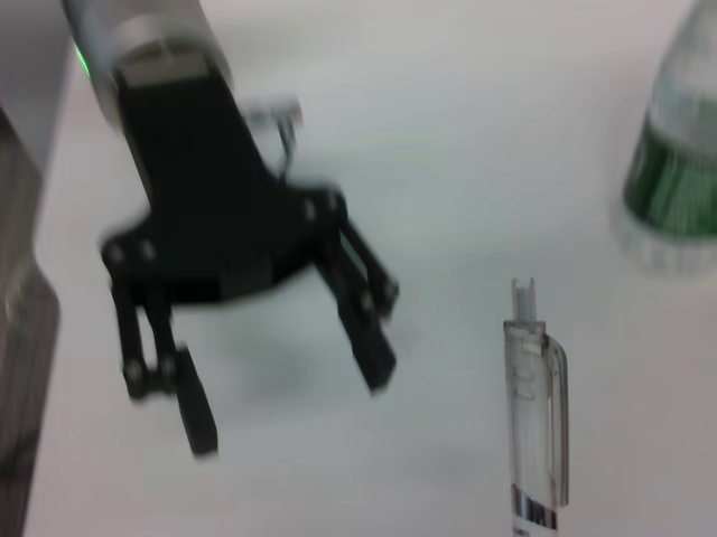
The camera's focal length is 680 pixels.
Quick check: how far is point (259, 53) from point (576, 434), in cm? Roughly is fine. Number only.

37

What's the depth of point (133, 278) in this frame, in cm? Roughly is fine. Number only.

22

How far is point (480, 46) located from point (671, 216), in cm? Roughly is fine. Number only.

23

